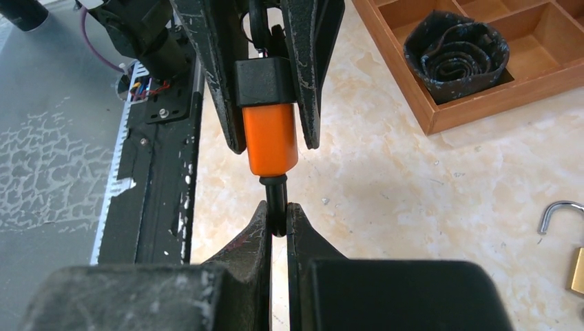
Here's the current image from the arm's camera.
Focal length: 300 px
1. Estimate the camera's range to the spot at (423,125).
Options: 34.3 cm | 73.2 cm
34.3 cm
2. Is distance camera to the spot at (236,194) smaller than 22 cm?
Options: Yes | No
No
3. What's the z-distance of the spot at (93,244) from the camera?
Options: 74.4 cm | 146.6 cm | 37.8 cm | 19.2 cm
37.8 cm
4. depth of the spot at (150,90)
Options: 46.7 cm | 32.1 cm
46.7 cm
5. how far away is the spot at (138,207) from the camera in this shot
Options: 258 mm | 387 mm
387 mm
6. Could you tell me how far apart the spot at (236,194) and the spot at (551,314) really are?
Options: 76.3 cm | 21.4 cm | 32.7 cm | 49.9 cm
32.7 cm
